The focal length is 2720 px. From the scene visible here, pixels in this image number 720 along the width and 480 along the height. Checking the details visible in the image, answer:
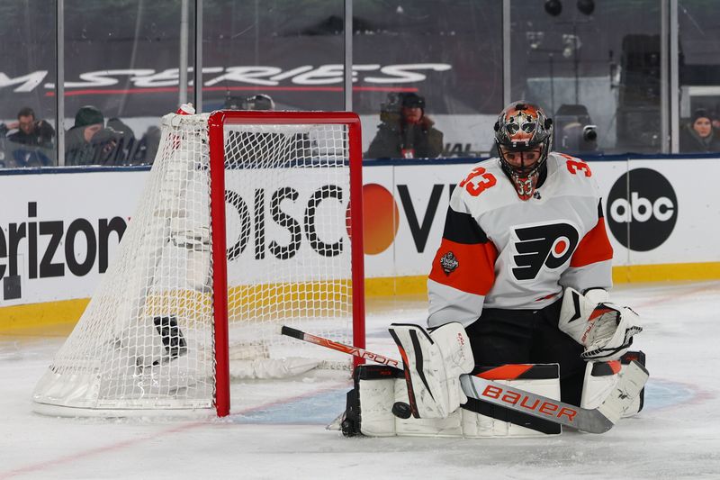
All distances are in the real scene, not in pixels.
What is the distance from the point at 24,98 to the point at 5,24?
0.42 m

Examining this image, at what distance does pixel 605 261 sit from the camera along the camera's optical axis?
7.81 meters

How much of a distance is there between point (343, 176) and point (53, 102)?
6.64ft

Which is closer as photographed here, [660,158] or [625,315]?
[625,315]

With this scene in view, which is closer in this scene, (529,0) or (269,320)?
(269,320)

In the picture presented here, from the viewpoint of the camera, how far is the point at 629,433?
765cm

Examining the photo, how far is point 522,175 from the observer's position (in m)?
7.48

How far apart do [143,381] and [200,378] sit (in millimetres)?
181

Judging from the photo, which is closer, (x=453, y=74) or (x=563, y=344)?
(x=563, y=344)

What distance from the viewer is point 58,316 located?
42.2 ft

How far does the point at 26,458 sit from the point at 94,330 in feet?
4.49

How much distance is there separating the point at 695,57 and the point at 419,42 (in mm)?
1842

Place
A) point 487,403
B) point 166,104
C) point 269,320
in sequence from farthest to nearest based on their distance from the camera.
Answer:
1. point 166,104
2. point 269,320
3. point 487,403

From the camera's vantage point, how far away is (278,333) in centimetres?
1010

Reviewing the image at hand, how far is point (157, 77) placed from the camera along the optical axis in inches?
626

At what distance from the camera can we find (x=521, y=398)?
7.31 meters

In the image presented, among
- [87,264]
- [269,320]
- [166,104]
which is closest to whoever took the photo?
[269,320]

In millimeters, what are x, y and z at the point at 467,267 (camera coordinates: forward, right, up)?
(7441, 294, -74)

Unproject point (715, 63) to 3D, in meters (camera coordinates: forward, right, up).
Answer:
(18.02, 2.35, 1.17)

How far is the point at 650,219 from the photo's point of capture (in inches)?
642

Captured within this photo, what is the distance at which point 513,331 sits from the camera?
7.73m

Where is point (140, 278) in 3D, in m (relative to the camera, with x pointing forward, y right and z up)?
(8.71, -0.70, -0.12)

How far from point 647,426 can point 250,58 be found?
908 cm
